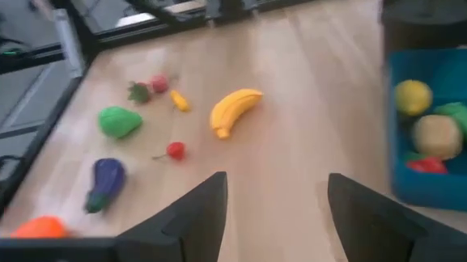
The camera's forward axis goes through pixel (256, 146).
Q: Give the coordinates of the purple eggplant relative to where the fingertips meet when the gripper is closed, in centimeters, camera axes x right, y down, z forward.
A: (-20.2, 1.4, 23.0)
